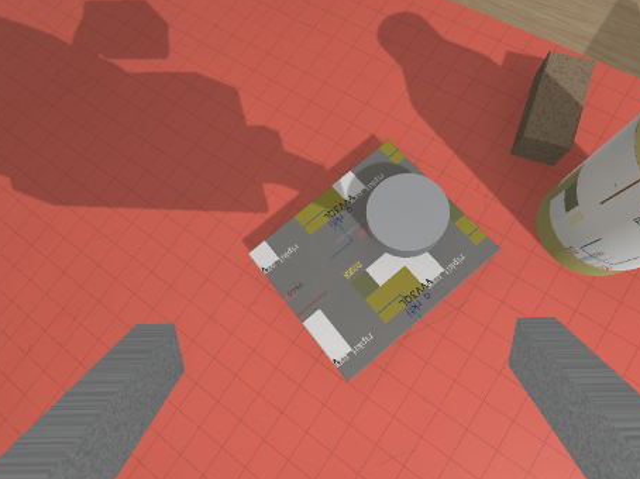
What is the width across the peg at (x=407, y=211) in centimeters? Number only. 3.9
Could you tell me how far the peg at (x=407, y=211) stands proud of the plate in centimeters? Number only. 1.4
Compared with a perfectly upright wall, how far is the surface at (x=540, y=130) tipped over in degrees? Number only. 88
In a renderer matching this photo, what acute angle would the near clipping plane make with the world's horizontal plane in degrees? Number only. 19
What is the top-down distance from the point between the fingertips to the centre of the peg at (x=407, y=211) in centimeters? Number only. 6.3
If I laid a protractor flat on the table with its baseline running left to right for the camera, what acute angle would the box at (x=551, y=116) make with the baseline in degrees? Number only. 68
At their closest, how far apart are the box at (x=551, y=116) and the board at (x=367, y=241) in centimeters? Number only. 4.7
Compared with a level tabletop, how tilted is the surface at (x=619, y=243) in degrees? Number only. 90
